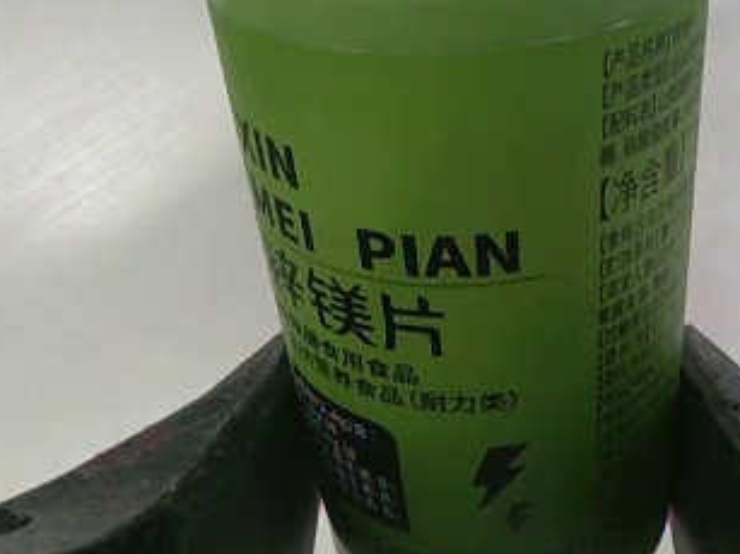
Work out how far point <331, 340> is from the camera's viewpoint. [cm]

10.0 cm.

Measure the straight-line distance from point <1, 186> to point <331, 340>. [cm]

35.7 cm.

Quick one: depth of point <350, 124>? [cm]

8.1 cm.

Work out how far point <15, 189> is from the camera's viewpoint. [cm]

42.1 cm.

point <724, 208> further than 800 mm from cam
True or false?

False.

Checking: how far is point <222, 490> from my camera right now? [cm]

9.4 cm.

